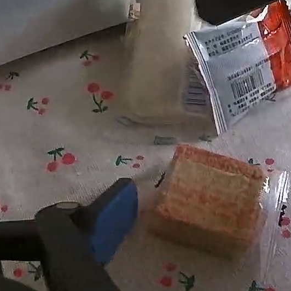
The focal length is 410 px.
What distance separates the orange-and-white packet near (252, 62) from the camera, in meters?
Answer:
0.193 meters
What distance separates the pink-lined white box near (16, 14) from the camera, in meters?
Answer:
0.189 meters
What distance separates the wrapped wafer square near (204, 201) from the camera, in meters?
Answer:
0.143 meters
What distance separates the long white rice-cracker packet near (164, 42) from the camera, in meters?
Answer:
0.184 meters
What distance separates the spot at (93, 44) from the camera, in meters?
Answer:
0.234 meters
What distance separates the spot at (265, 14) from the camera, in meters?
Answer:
0.194 meters
